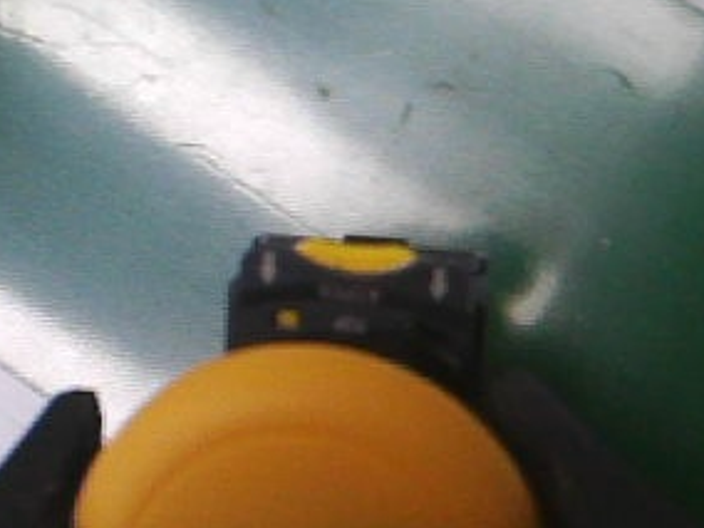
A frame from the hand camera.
[request] Which would the camera see as farther away: pixel 598,68 or pixel 442,365?
A. pixel 442,365 B. pixel 598,68
[reply] B.
[request] Tell me the distance from the viewpoint to pixel 630,268.
A. 57 cm B. 272 cm C. 26 cm D. 125 cm
[reply] C.
[request] What's the distance from my viewpoint to pixel 700,400?
A. 52 cm B. 37 cm C. 26 cm D. 74 cm
[reply] C.
[request] what depth is pixel 385,127 at
A. 8 cm B. 5 cm C. 15 cm D. 27 cm
[reply] D.
[request] How far would I have to move to get from pixel 385,127 to pixel 583,182 in a straight line?
A. 4 cm B. 3 cm
[reply] A.
